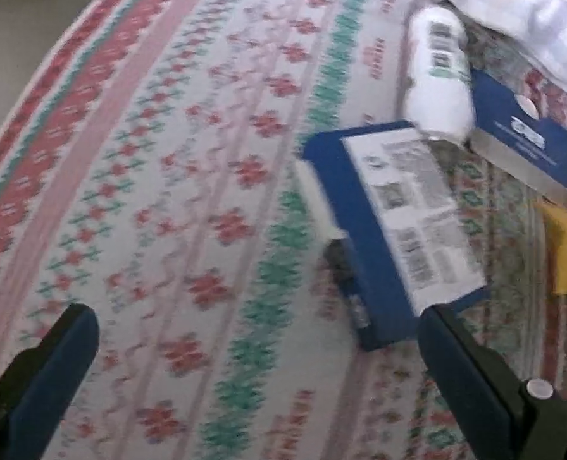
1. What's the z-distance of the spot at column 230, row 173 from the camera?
Approximately 0.17 meters.
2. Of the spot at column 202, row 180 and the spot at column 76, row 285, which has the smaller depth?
That would be the spot at column 76, row 285.
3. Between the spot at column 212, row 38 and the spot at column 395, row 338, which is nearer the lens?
The spot at column 395, row 338 sits closer.
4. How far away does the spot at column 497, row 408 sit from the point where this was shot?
The spot at column 497, row 408 sits about 0.07 meters away.
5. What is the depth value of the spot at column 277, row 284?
Roughly 0.16 meters from the viewpoint.
